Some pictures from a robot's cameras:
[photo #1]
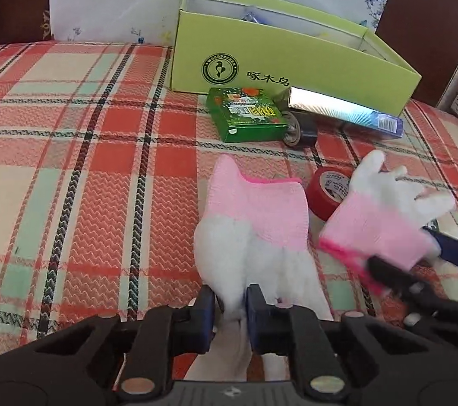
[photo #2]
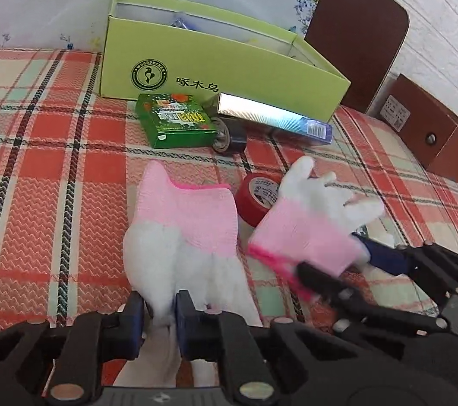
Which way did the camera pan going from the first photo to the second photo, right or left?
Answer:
Right
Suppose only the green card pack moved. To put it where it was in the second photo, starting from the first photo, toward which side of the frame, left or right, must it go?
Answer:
Left
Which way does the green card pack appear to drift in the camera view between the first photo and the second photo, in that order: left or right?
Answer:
Left
